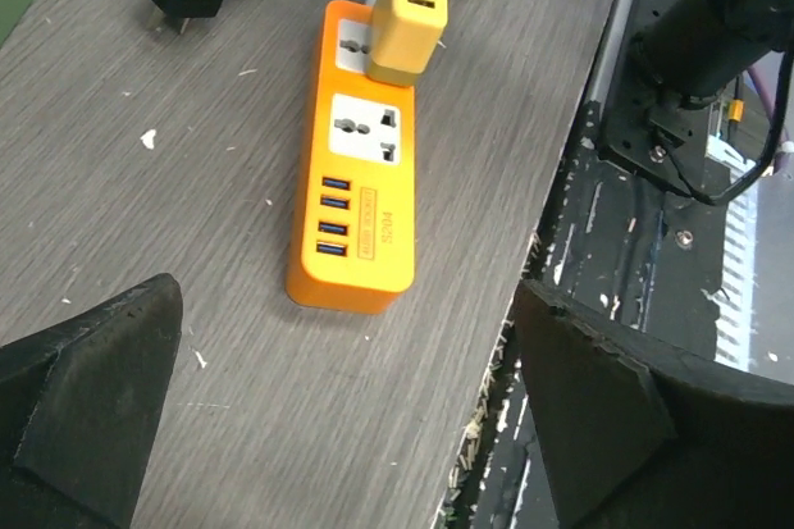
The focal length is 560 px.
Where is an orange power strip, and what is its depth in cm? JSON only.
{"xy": [354, 228], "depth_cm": 23.2}
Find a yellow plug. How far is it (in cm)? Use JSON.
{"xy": [410, 4], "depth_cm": 23.6}
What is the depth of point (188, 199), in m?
0.250
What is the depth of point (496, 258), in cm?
28.4
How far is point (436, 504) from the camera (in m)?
0.224
